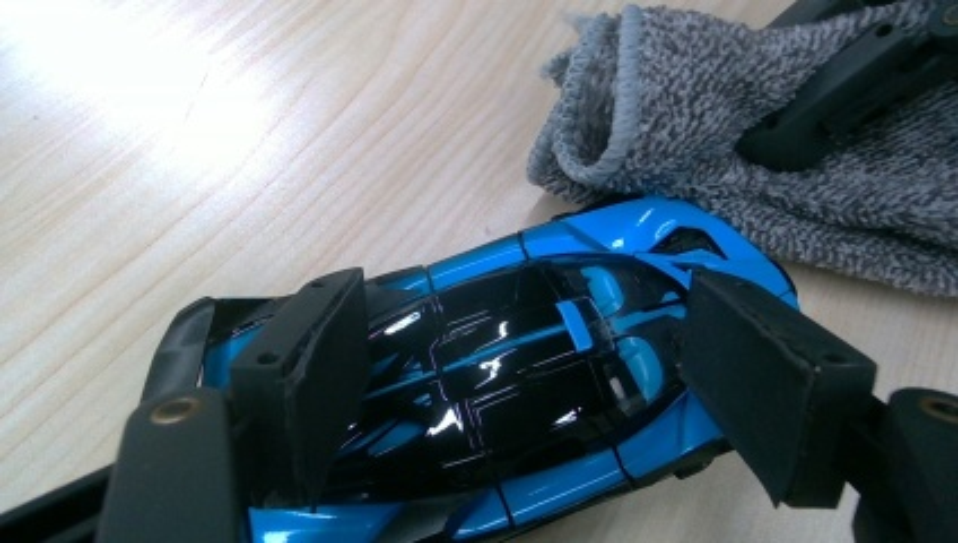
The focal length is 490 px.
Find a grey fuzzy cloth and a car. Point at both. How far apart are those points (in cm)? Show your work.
Grey fuzzy cloth: pixel (669, 78), depth ~ 11.5 cm
Car: pixel (534, 412), depth ~ 8.5 cm
Difference in the image plane ~ 7.8 cm
Depth difference = 11.5 - 8.5 = 3.0 cm
Straight-line distance = sqrt(difference in the image plane**2 + depth difference**2) = sqrt(7.8**2 + 3.0**2) = 8.4 cm
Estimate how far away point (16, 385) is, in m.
0.14
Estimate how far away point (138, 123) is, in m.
0.18
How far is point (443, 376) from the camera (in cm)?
8.8
